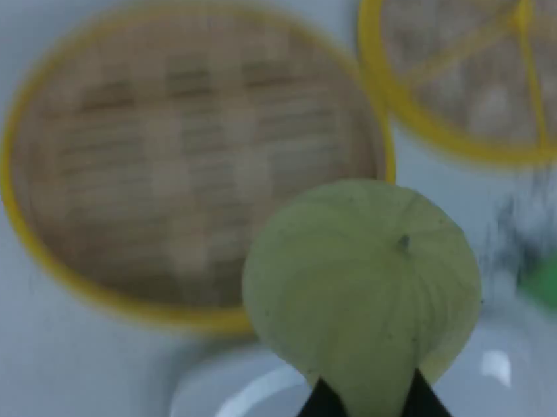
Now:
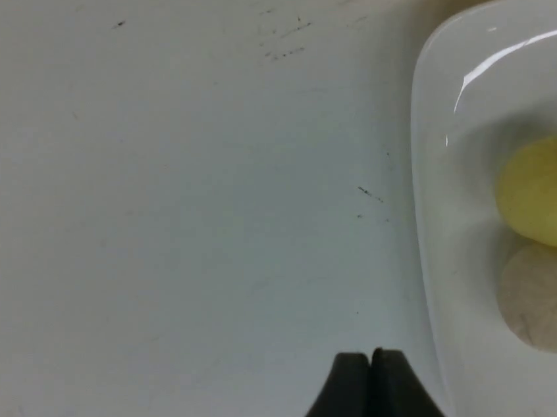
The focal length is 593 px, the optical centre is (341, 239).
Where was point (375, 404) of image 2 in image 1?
on the gripper
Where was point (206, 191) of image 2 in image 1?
out of view
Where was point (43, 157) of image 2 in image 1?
out of view
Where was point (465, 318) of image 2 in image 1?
out of view
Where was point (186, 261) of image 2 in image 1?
out of view
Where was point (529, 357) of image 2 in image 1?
out of view
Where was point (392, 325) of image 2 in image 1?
out of view
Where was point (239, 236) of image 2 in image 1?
out of view
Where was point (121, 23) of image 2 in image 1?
out of view
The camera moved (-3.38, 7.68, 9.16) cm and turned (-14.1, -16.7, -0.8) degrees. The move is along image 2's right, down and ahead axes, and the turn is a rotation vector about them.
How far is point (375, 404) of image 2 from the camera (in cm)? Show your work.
Match in image 1: it moves with the camera, so can't triangulate
Estimated depth ≈ 9.5 cm
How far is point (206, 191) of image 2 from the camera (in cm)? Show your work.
Match in image 1: out of view, so can't triangulate
Estimated depth ≈ 31.5 cm
